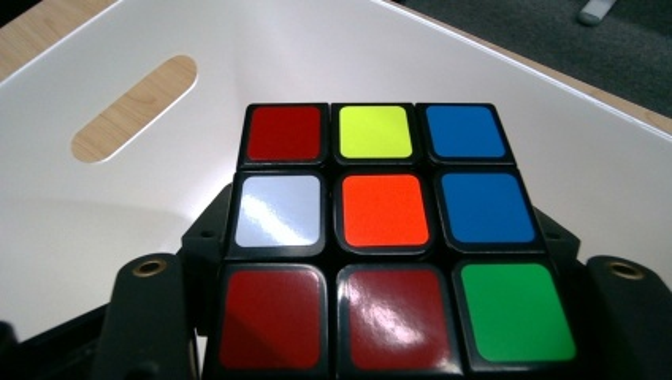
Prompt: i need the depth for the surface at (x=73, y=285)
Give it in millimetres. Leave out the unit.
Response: 180

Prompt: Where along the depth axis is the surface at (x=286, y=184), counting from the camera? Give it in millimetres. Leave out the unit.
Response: 80

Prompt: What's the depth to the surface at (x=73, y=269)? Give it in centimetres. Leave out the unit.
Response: 18.3

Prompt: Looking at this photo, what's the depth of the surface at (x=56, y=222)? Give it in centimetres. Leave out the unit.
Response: 18.0

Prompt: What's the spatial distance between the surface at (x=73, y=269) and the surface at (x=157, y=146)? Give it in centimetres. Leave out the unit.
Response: 8.3

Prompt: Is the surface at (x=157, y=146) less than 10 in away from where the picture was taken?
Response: yes

